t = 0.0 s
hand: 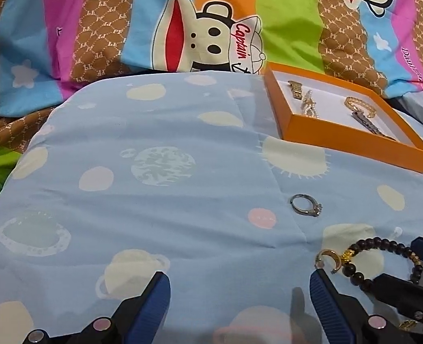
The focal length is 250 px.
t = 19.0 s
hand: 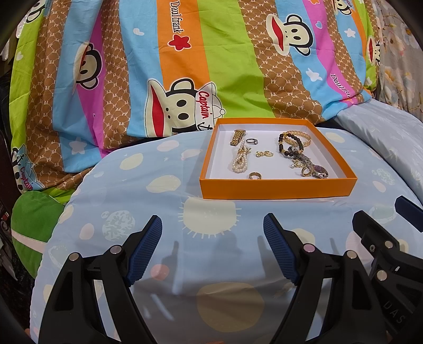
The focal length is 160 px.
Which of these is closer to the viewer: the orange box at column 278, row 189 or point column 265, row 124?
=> The orange box at column 278, row 189.
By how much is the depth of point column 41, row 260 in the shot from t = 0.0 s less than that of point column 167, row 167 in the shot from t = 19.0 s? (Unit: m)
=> 0.138 m.
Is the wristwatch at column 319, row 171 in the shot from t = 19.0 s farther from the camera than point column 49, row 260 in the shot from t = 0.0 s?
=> Yes.
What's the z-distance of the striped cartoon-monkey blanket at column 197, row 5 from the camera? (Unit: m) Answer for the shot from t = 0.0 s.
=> About 0.379 m.
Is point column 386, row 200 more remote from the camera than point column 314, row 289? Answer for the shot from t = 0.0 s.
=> Yes.
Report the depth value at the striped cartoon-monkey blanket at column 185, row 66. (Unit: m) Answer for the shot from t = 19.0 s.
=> About 0.374 m.
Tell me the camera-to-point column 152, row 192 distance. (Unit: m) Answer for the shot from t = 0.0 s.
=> About 0.176 m.
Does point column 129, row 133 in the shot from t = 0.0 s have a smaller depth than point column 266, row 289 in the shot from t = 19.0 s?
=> No.
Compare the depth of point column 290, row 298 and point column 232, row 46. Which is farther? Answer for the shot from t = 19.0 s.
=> Point column 232, row 46.
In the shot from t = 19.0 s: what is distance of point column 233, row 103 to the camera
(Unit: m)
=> About 0.411 m.
